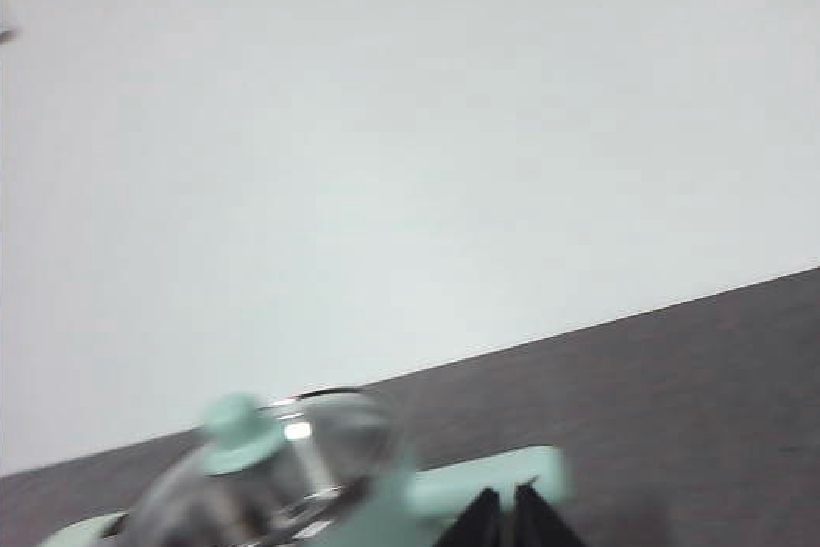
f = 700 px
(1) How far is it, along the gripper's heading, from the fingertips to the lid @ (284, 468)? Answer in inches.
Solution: 8.5 in
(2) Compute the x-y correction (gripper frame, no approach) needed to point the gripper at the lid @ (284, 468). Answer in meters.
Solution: Left: 0.115 m, then down: 0.123 m
